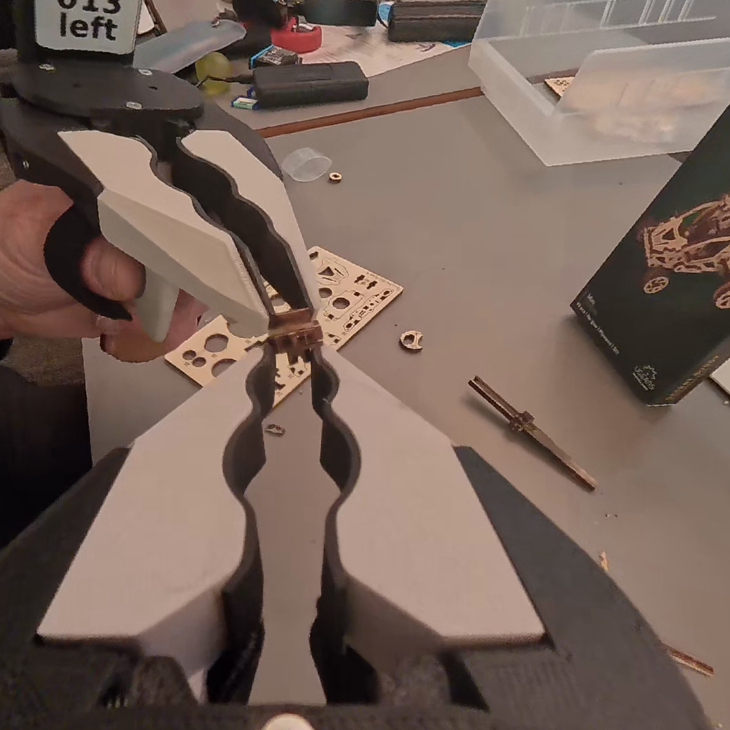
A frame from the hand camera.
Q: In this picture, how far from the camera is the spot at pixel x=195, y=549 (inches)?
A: 2.7 in
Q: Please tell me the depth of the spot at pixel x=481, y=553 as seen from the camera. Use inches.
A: 3.0 in
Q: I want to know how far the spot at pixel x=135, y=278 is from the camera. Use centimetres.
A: 16.5 cm
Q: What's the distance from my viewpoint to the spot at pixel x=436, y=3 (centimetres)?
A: 75.7 cm
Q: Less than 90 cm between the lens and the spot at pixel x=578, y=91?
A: Yep
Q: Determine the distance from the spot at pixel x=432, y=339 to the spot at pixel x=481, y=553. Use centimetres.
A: 30.2 cm
